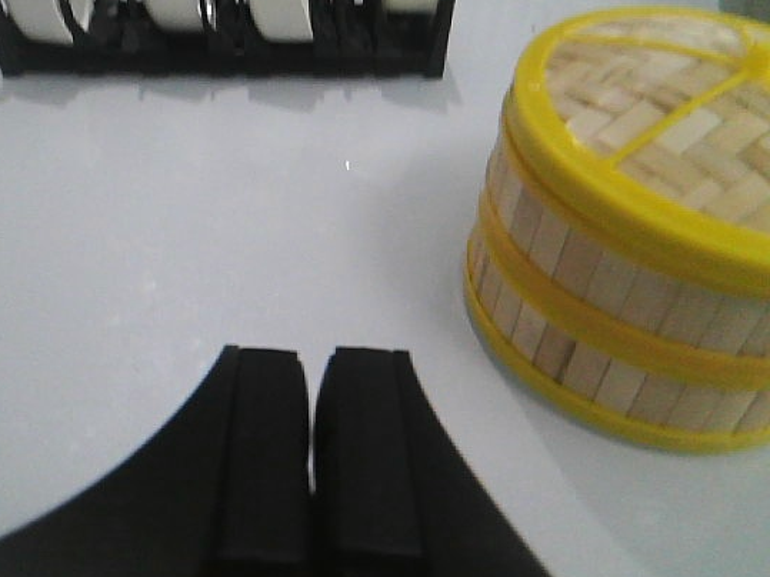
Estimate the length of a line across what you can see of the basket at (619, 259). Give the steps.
Physical size: about 24.7 cm
Edge pixels: (617, 10), (617, 433)
Size in pixels = 433 - 10 = 423 px
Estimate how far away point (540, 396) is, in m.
0.40
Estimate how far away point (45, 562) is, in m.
0.07
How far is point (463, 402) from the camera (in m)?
0.40
